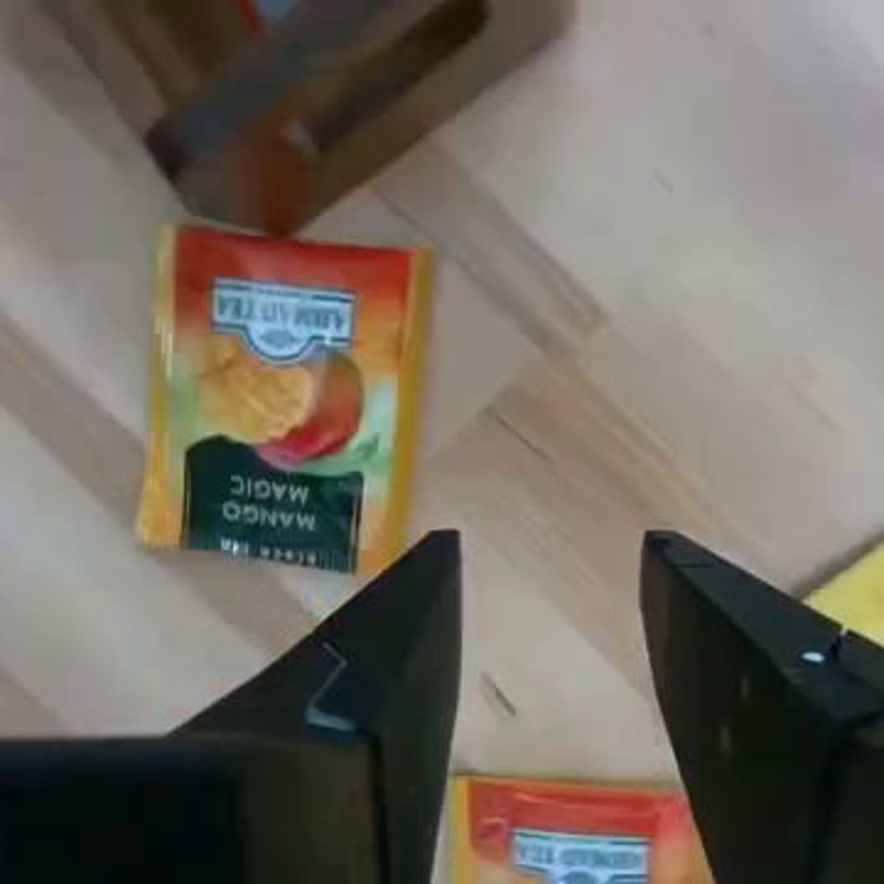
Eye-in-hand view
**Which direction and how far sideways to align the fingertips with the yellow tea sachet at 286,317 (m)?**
left 0.057 metres

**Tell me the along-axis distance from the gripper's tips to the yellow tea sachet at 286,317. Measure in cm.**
8.6 centimetres

